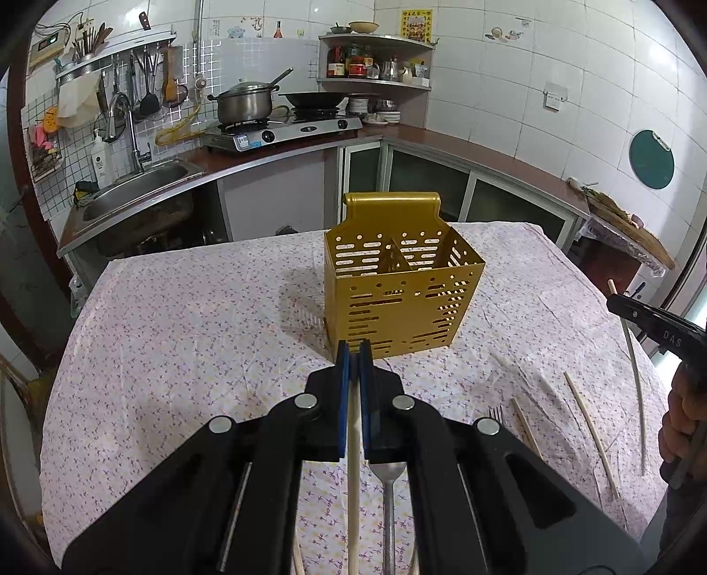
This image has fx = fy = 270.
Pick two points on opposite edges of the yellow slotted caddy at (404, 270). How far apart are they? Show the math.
Physical size: about 18.7 cm
Endpoints: (404, 192), (404, 354)
Apparent size = 354 - 192 = 162 px
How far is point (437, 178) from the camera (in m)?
1.299
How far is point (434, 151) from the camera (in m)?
1.201
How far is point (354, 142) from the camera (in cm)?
122.2
